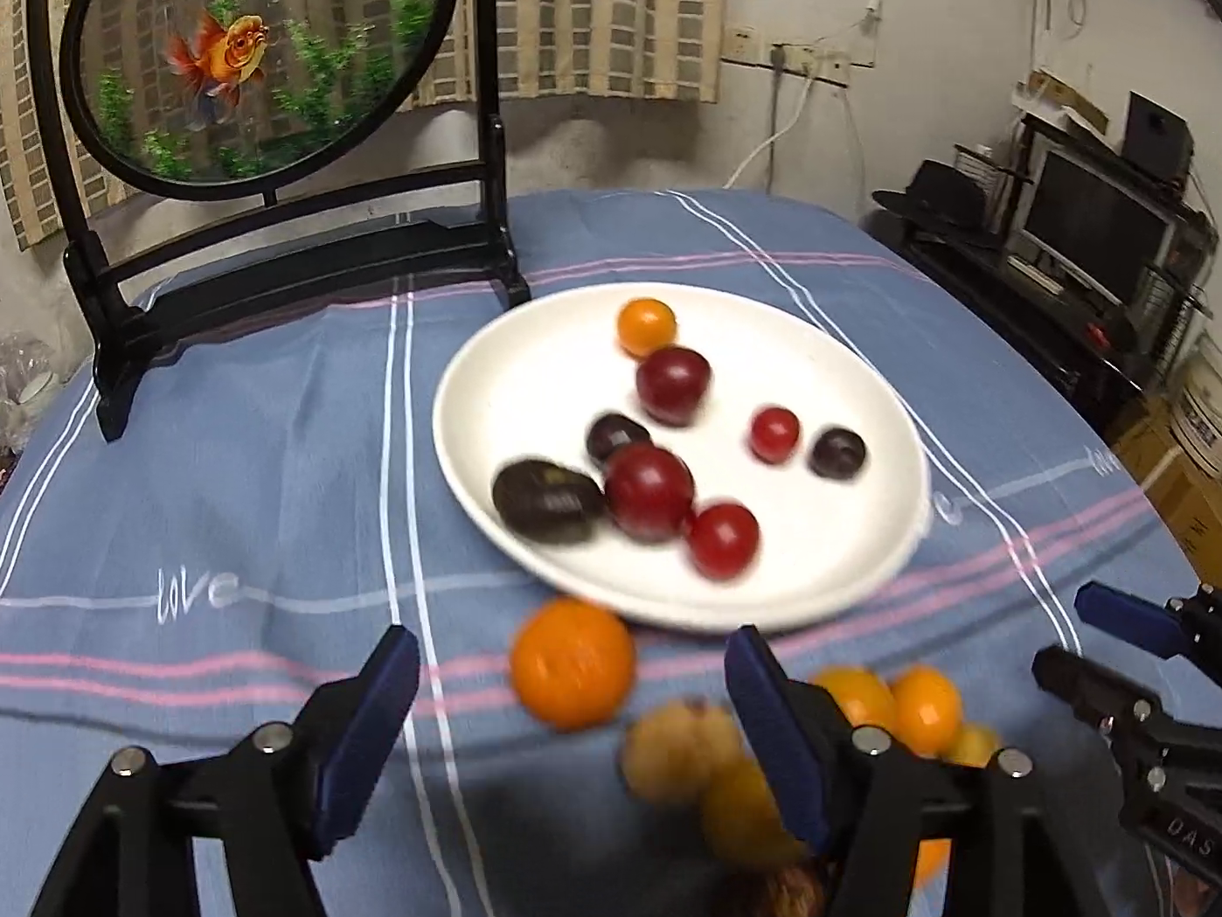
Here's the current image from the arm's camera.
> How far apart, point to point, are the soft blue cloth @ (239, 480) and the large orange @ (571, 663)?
8.6 in
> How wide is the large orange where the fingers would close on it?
1.7 in
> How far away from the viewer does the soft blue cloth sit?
10.3 in
